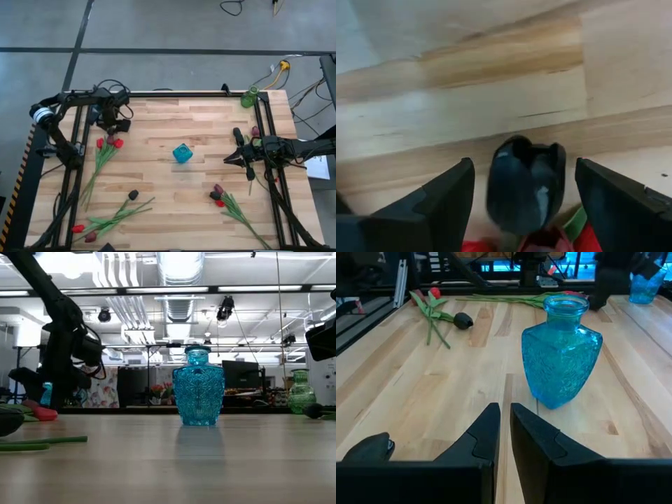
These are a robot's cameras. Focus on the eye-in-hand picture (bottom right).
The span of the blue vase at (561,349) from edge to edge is 87mm.
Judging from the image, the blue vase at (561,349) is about 126mm long.
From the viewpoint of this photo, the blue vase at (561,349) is 226mm away.
